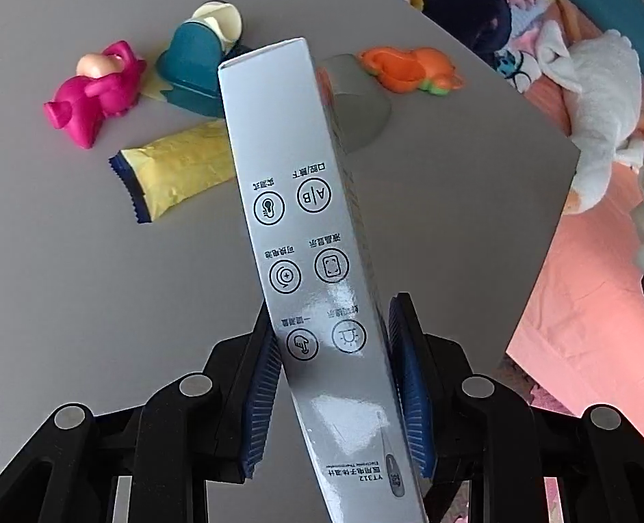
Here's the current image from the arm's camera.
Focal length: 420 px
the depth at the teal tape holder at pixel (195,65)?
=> Looks like 22.9 centimeters.
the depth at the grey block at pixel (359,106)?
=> Looks like 24.2 centimeters.
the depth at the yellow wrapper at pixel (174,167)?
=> Looks like 20.5 centimeters.
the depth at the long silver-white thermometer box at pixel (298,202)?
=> Looks like 9.8 centimeters.
